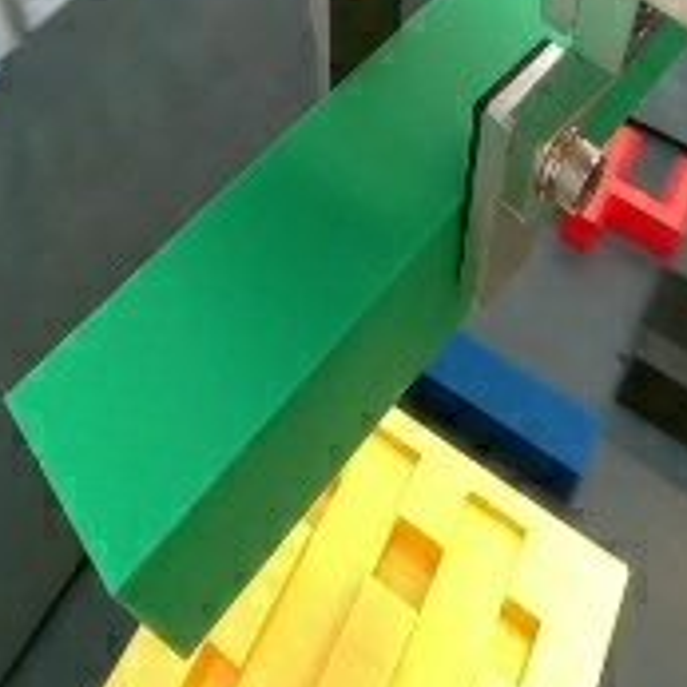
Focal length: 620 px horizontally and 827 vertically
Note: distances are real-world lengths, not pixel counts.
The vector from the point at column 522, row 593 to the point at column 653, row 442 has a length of 17 centimetres.
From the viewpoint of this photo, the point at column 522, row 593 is 35 centimetres away.
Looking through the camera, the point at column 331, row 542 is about 38 centimetres away.
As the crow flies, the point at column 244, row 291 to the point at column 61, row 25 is 37 centimetres.
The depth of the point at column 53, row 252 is 41 centimetres.
